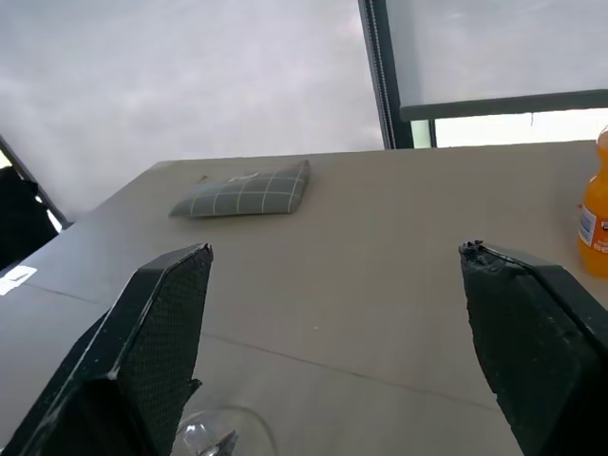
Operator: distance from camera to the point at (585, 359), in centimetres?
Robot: 5.7
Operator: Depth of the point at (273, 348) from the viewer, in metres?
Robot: 0.350
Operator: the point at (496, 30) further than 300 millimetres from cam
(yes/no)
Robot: Yes
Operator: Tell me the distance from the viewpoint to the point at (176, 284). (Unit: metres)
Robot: 0.077
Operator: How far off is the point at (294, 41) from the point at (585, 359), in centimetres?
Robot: 81.9
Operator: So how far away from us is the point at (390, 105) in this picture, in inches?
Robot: 28.3
